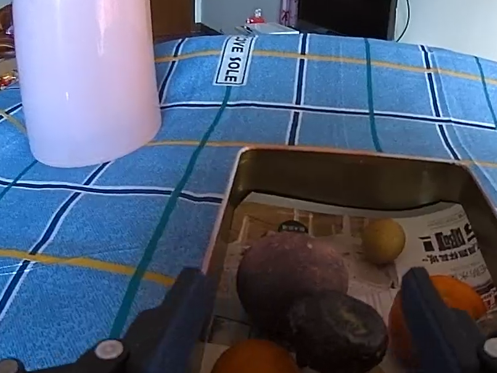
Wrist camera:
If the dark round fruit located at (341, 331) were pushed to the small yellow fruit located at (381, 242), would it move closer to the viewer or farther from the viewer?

farther

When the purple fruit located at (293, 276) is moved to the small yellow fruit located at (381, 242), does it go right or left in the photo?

right

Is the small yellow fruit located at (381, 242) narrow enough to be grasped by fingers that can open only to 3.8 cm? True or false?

true

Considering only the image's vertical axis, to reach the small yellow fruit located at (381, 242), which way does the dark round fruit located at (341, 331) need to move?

up

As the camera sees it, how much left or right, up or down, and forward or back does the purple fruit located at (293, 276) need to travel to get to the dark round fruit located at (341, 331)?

right: 1.7 cm, down: 1.3 cm and back: 2.7 cm

